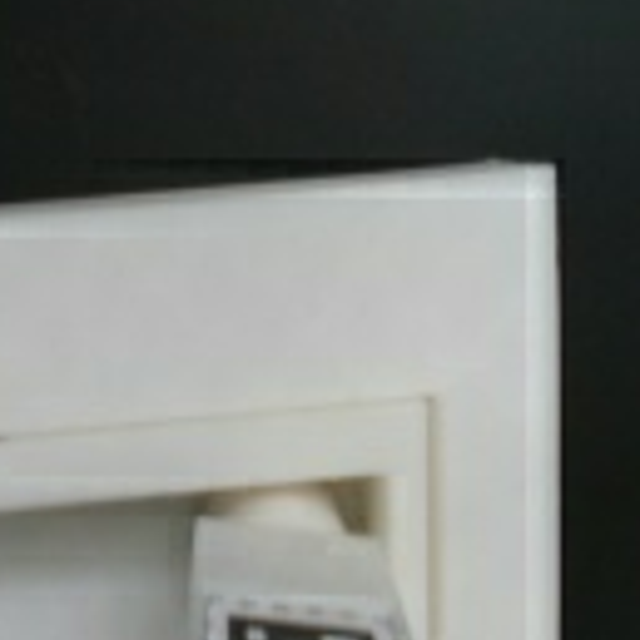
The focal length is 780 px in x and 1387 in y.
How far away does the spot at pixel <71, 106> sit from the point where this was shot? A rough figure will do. 146 millimetres
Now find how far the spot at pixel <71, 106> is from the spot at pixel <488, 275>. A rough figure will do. 78 millimetres
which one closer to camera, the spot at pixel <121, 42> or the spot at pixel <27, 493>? the spot at pixel <27, 493>
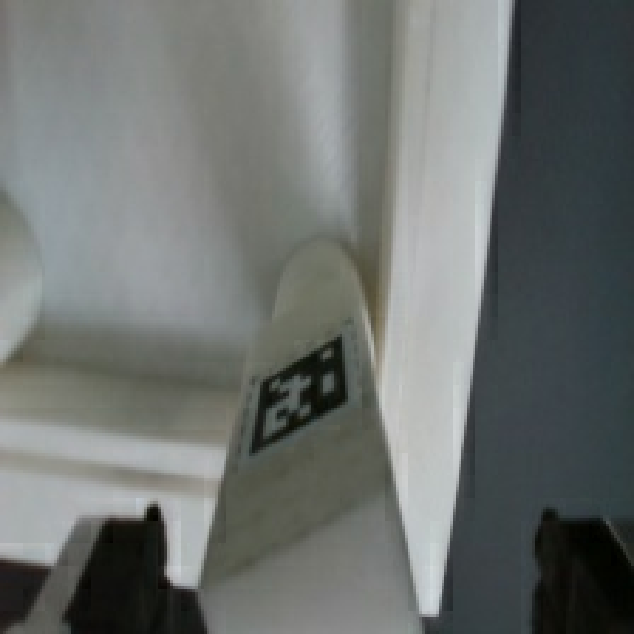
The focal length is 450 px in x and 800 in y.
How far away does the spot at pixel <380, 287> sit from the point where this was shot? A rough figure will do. 146 millimetres
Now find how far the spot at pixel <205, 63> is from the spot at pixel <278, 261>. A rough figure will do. 43 millimetres
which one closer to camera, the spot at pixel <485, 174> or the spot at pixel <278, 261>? the spot at pixel <485, 174>
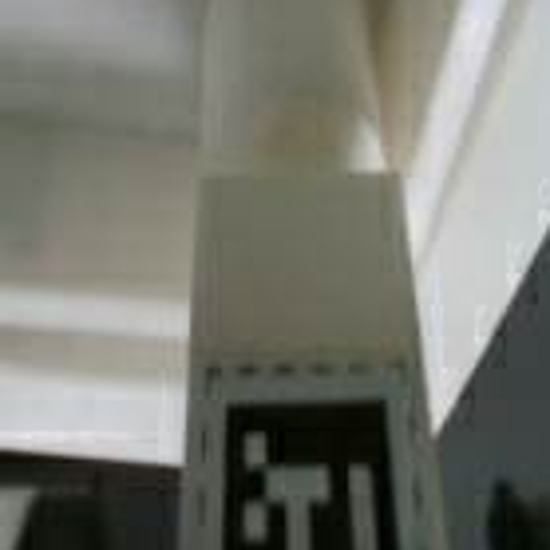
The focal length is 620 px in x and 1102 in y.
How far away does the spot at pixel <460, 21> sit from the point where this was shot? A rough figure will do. 96 millimetres
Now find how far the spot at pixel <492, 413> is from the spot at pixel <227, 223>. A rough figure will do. 149 millimetres
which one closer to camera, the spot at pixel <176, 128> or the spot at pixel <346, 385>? the spot at pixel <346, 385>
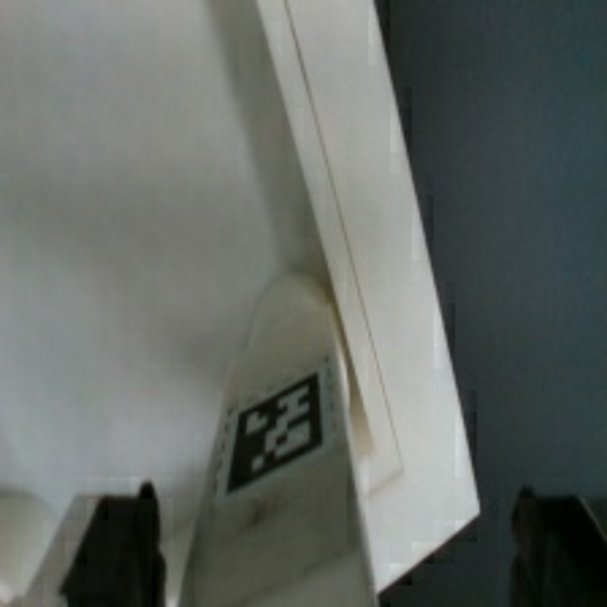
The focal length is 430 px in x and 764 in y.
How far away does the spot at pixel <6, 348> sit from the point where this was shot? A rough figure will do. 150 millimetres
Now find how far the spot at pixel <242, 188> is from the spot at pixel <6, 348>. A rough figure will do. 89 millimetres
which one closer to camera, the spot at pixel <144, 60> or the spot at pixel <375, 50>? the spot at pixel <375, 50>
